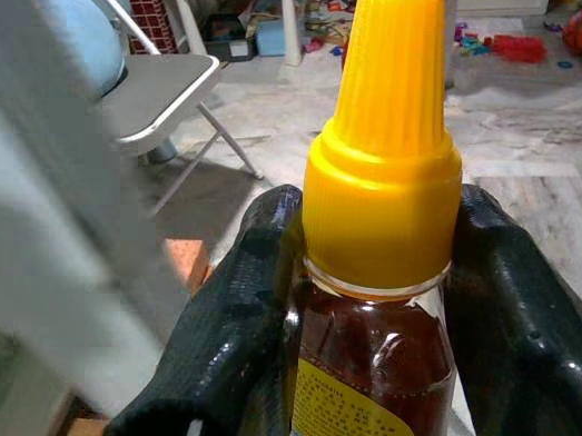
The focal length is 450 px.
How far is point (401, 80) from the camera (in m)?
0.06
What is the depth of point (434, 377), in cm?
8.2
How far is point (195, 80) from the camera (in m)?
0.98
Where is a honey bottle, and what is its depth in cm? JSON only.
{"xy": [384, 169], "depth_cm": 6.5}
